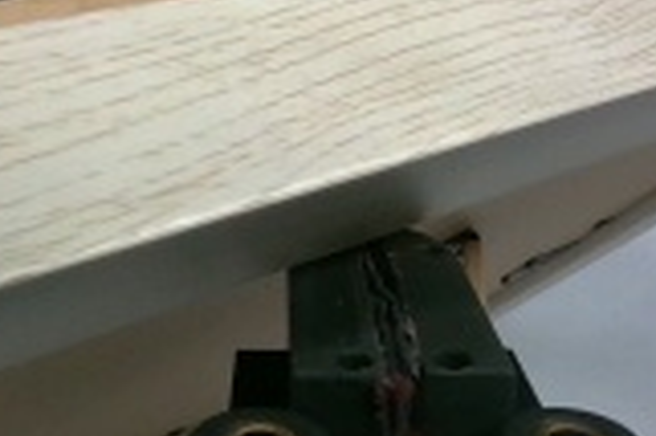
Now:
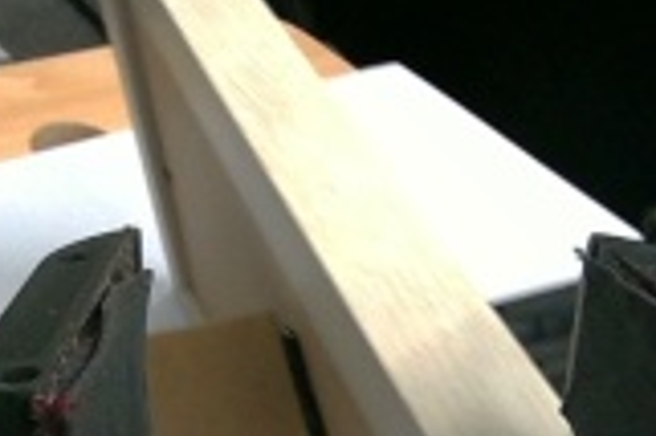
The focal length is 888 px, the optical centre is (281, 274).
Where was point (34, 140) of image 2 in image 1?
hidden
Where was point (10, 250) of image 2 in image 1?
hidden
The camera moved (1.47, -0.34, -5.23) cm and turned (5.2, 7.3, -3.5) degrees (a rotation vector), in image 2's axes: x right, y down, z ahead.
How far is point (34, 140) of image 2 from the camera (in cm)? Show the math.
Match in image 1: hidden, so can't triangulate
Depth by eye ≈ 47.8 cm
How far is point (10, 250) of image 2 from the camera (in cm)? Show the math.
Match in image 1: hidden, so can't triangulate
Depth by eye ≈ 38.2 cm
